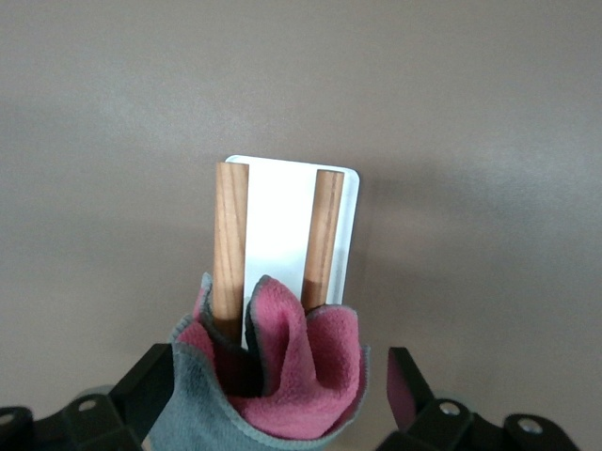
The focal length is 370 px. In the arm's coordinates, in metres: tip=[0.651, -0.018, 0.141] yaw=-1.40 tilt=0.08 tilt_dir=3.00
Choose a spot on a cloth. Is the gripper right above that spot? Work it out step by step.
Cloth: at (281, 375)
Spot straight below the gripper: (281, 367)
Error right in the image ~ 0.001 m
Error up in the image ~ 0.003 m
Image right, in the arm's axes = (cos(yaw), sin(yaw)) = (cos(-1.40), sin(-1.40)) = (0.170, -0.985)
Image up, in the arm's axes = (-sin(yaw), cos(yaw)) = (0.985, 0.170)
Move = error right * image right + error up * image up = 0.001 * (0.170, -0.985) + 0.003 * (0.985, 0.170) = (0.003, 0.000) m
Target = tip + move = (0.651, -0.018) + (0.003, 0.000) = (0.654, -0.018) m
Length of the move = sqrt(0.003**2 + 0.000**2) = 0.003 m
Lined up (within 0.02 m)? 0.003 < 0.02, so yes
